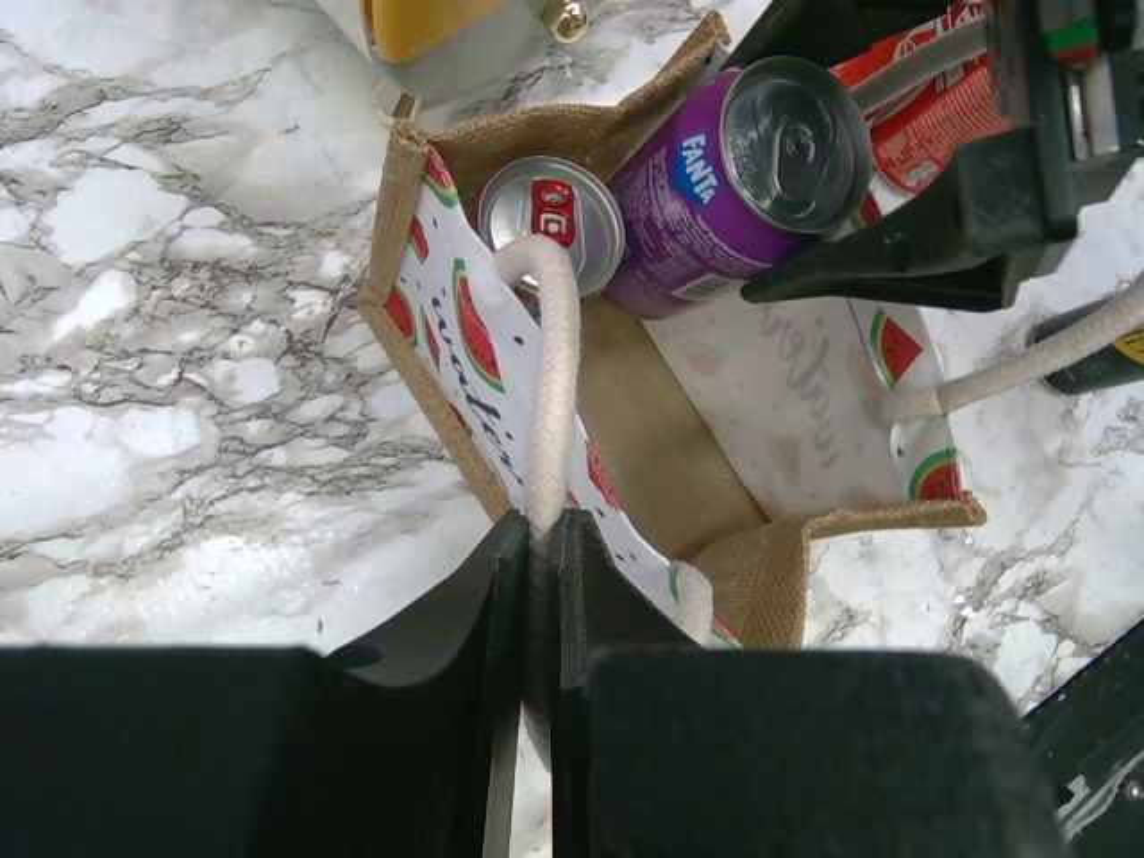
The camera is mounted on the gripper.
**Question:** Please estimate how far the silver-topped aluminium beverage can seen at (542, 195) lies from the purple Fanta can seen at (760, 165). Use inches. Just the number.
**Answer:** 2.9

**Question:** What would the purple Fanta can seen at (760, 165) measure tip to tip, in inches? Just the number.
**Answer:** 3.3

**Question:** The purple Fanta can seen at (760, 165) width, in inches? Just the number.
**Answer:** 2.2

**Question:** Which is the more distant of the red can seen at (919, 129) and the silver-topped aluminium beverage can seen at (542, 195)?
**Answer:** red can

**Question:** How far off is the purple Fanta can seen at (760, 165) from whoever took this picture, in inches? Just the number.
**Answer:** 8.1

